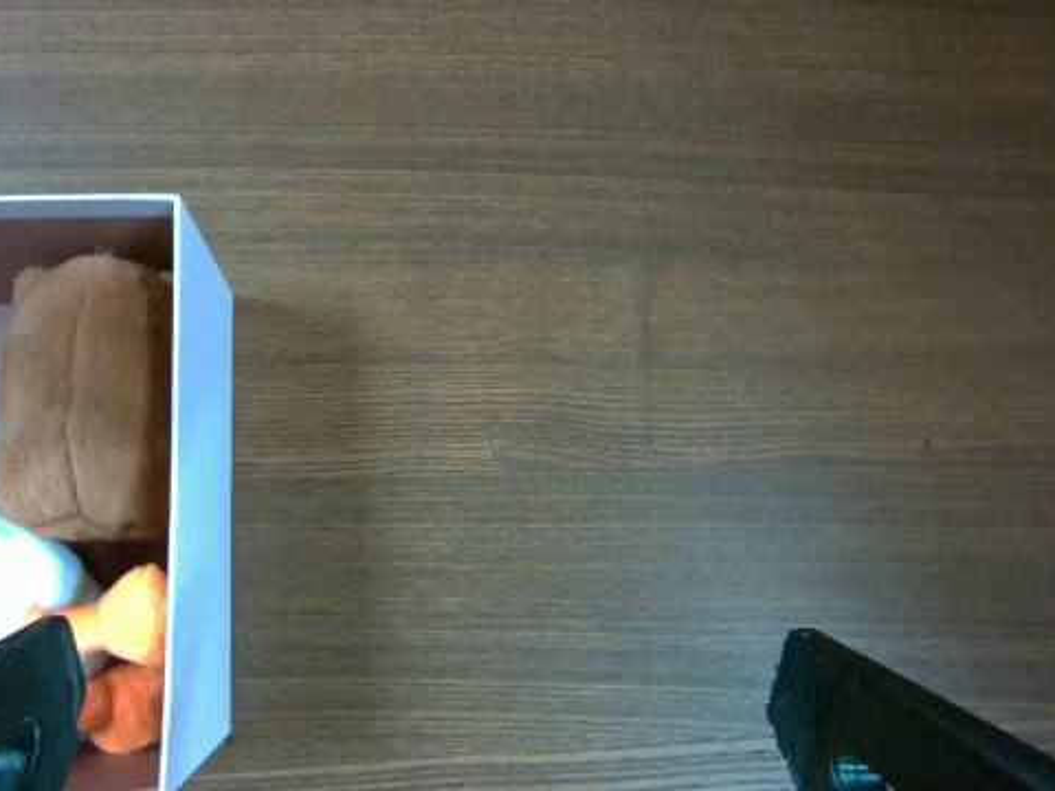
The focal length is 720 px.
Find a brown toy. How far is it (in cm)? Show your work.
Pixel: (78, 482)
Endpoints: (77, 539), (86, 256)
Span in pixels = √((86 − 77)² + (539 − 256)²) = 283 px
Actual span ≈ 10.0 cm
Depth = focal length × actual span ÷ span in pixels = 720 × 10.0 ÷ 283 = 25.4 cm
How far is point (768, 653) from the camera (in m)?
0.309
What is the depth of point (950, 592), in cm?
32.2
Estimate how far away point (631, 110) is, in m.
0.372
